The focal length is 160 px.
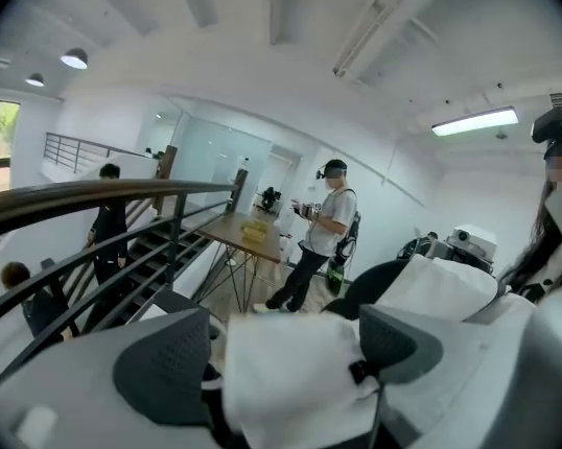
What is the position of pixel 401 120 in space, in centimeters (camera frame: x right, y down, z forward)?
(216.8, -192.0, 214.9)

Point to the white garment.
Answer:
(294,380)

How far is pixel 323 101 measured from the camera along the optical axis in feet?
6.966

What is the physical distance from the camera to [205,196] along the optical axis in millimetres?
4135

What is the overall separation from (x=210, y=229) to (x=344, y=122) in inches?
99.16

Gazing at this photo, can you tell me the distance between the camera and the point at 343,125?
221.3cm

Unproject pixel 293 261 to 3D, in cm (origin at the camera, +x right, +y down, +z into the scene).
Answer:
(22.1, 68.7, 285.1)

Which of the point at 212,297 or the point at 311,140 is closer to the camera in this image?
the point at 212,297

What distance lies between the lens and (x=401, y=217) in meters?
2.587

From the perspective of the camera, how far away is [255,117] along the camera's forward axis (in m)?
2.246

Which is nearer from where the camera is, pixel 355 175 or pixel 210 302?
pixel 210 302

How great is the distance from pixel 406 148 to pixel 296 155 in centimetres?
270.9

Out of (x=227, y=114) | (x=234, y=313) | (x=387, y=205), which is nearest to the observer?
(x=234, y=313)

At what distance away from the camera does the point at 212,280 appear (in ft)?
5.364

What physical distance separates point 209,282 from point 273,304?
0.740 meters

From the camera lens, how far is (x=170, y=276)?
1.013 m

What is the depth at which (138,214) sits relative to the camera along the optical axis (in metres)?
2.088

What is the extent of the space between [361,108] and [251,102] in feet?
5.934
